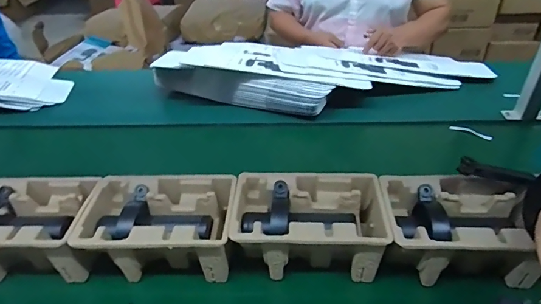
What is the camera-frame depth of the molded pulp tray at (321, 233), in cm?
59.6
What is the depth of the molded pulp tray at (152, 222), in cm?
60.5
